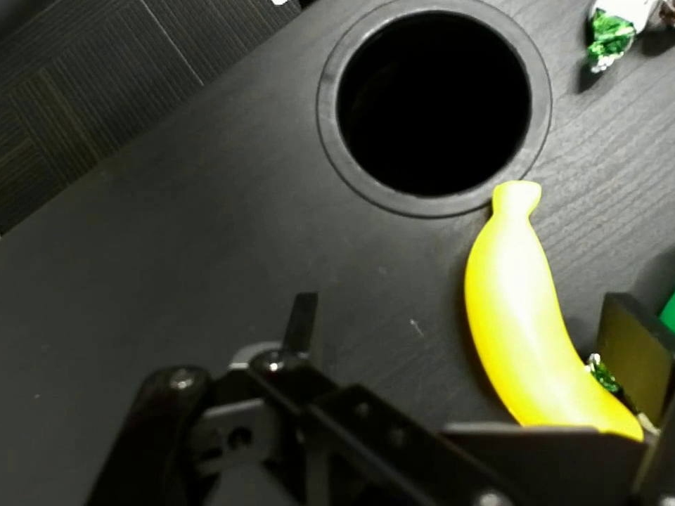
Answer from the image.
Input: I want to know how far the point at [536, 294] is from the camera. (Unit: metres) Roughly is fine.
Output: 0.17
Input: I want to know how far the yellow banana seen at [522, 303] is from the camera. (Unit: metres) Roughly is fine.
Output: 0.17
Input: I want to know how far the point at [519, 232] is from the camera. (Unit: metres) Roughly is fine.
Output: 0.18
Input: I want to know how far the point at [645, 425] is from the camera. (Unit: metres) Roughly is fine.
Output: 0.16
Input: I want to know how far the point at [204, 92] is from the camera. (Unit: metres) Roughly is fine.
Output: 0.21
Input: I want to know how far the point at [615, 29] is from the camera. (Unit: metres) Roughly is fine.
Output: 0.18
